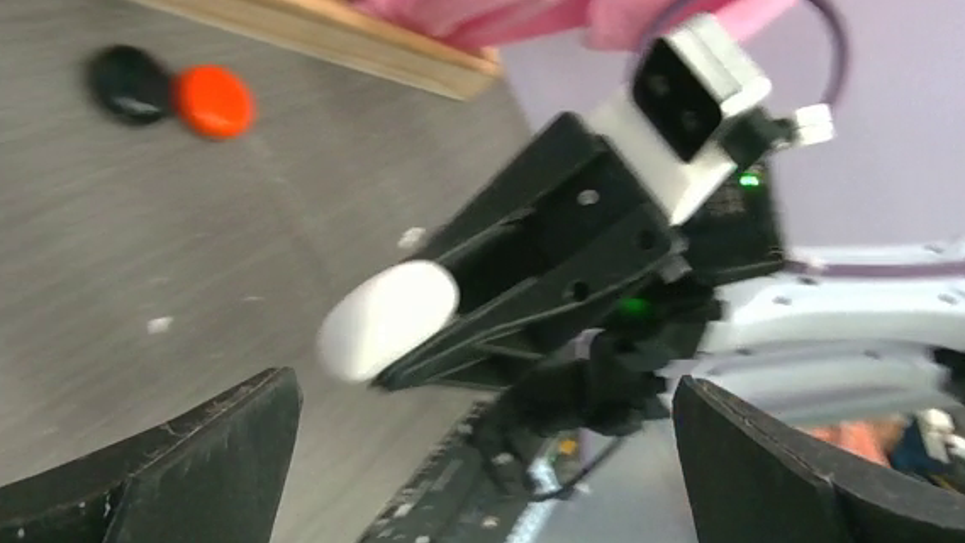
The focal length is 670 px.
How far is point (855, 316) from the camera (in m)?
0.39
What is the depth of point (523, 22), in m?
0.57
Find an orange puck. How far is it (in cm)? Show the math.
Pixel: (216, 106)
Edges: (175, 101), (253, 101)
Apparent span = 253 - 175 = 78 px
Real span ~ 5.0 cm
Depth = focal length * real span / apparent span = 670 * 5.0 / 78 = 42.9 cm
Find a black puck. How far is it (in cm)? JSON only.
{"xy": [129, 83], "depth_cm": 38.8}
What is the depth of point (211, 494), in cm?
10.3
